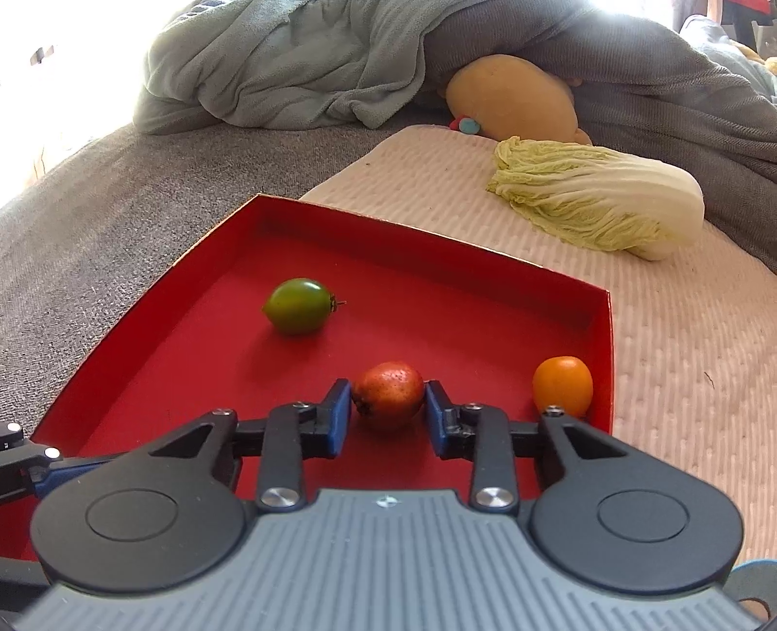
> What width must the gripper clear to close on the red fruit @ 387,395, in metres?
Approximately 0.028 metres.
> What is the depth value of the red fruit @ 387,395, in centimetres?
Roughly 13.1 centimetres from the viewpoint.
